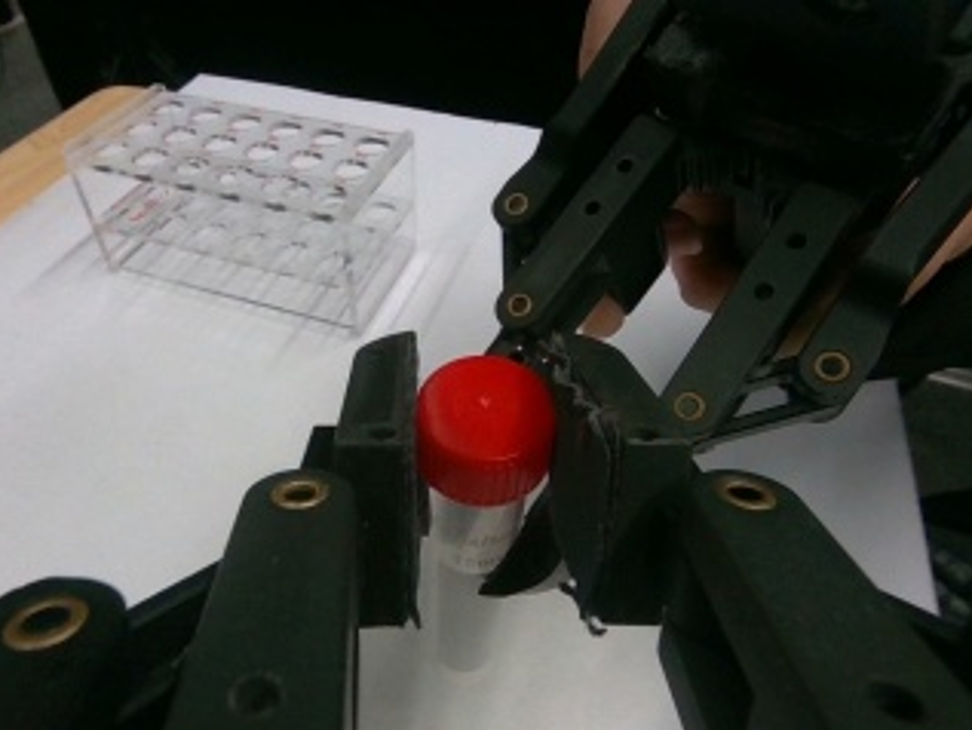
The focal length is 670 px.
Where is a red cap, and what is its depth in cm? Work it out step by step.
Pixel: (482, 424)
Endpoints: (486, 357), (486, 504)
Apparent span = 504 - 357 = 147 px
Physical span: about 2.0 cm
Distance = focal length * physical span / apparent span = 670 * 2.0 / 147 = 9.1 cm
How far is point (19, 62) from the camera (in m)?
2.037
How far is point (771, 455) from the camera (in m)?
0.287
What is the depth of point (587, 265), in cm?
13.9
